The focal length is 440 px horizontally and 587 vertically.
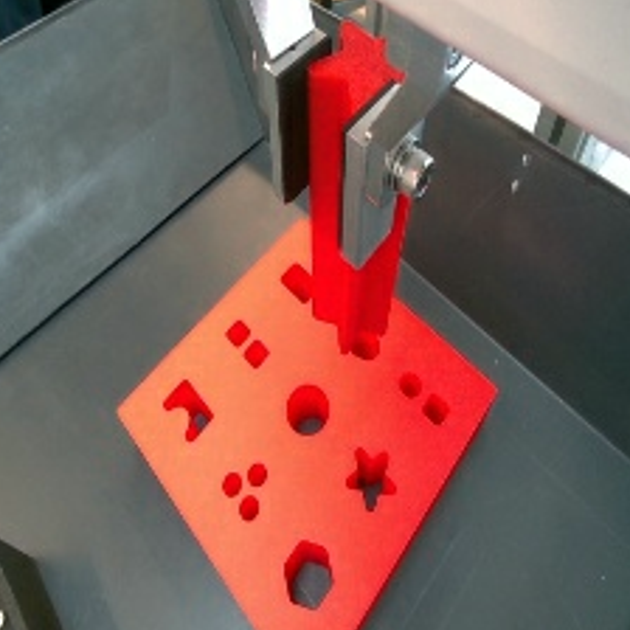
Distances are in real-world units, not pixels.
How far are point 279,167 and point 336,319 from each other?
69mm

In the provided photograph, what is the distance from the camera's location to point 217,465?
0.350 m

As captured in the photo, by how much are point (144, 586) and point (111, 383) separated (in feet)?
0.513

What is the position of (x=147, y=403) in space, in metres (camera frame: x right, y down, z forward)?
(-0.144, 0.057, 0.376)

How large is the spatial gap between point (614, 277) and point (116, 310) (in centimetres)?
46.8

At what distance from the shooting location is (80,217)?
491mm

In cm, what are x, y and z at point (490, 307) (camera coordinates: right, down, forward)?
(17.1, -0.5, 42.9)

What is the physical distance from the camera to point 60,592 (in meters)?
0.360

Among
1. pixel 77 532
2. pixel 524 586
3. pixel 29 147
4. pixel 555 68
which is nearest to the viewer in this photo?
pixel 555 68

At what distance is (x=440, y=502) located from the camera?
0.380 metres

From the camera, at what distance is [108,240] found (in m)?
0.505

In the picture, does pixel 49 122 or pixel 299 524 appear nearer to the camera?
pixel 299 524

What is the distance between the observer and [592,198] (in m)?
0.307

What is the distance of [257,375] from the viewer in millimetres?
383

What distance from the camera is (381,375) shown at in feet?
1.243

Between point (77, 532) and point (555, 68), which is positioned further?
point (77, 532)

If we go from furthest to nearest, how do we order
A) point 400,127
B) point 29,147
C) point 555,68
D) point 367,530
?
point 29,147, point 367,530, point 400,127, point 555,68

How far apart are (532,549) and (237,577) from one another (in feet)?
0.776

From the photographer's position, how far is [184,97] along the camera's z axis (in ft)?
1.779

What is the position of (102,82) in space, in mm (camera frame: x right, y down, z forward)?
(-247, -202, 496)

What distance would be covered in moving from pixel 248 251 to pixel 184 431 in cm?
19.8

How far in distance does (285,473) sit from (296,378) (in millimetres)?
64

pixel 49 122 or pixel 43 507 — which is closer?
pixel 43 507
